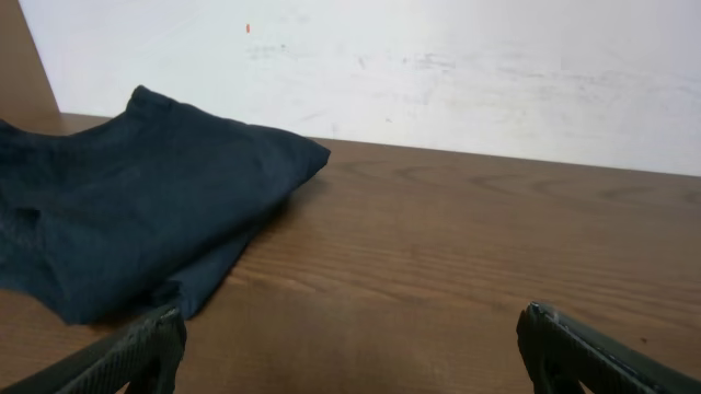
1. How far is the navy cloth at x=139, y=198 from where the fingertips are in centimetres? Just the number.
24.5
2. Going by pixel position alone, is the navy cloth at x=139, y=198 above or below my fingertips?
above
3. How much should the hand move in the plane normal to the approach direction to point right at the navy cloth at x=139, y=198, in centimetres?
left 16.5, down 4.9
